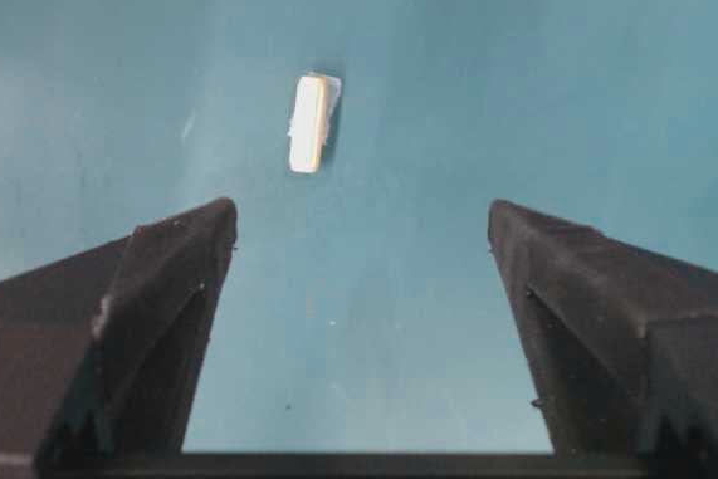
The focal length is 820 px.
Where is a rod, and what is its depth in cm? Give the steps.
Location: (309, 122)
Edges: (299, 173), (322, 72)
Apparent size = √((322 - 299)² + (173 - 72)²) = 104 px
True size ≈ 2.6 cm
Depth = focal length · true size / apparent size = 820 · 2.6 / 104 = 20.5 cm
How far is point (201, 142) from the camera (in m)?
0.211
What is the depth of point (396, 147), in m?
0.211
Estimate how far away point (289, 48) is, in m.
0.207
